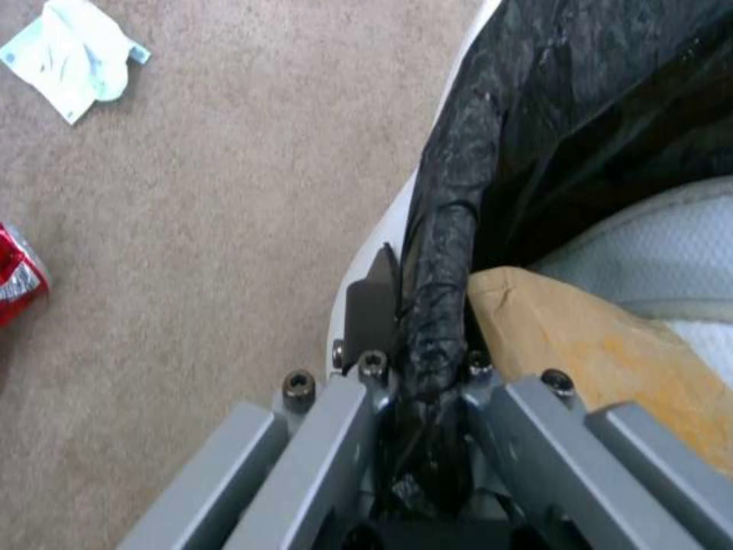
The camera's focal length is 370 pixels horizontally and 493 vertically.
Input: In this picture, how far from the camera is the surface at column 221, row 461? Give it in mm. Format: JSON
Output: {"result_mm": 71}
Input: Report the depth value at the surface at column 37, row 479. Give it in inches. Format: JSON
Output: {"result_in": 11.7}
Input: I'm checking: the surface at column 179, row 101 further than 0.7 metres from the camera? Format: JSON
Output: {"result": false}
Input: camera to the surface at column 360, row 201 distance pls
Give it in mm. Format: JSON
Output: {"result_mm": 429}
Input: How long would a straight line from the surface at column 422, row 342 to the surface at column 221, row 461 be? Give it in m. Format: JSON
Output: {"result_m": 0.052}
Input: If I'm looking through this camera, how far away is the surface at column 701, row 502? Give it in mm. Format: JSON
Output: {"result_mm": 62}
